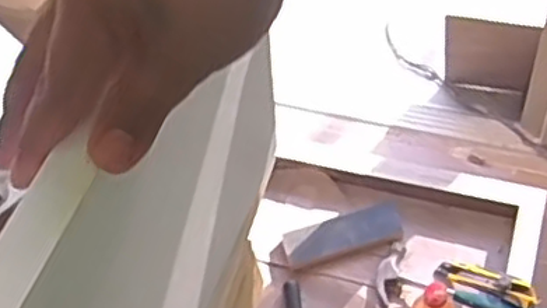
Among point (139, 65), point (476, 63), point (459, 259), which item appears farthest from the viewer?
point (476, 63)

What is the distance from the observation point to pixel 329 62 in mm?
1869

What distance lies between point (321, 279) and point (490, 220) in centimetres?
26.3

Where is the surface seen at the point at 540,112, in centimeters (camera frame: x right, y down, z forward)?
(52.6, -8.3, 153.7)

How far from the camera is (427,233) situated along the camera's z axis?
1.162 metres

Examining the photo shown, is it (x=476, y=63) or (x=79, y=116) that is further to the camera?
(x=476, y=63)

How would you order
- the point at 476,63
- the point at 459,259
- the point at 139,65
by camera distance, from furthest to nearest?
1. the point at 476,63
2. the point at 459,259
3. the point at 139,65

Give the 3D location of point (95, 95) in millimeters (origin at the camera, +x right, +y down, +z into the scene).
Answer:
(-69, -22, 330)

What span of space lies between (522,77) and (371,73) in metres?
0.346

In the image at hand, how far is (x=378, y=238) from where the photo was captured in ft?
3.814

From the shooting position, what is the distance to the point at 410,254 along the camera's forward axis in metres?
1.141

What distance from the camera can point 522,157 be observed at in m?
1.610

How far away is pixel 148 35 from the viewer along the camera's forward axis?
31.4 cm

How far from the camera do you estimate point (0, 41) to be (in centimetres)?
69.4

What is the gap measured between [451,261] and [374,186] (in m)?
0.162

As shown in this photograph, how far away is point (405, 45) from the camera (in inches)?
72.48

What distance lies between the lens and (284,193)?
1.241 metres

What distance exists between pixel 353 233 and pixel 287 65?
2.533 feet

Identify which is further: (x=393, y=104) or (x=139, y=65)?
(x=393, y=104)

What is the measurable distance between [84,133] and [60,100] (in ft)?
0.054

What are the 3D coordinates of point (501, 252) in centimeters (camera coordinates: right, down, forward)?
(33.2, 14.3, 112.8)

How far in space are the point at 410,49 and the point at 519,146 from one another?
371 mm
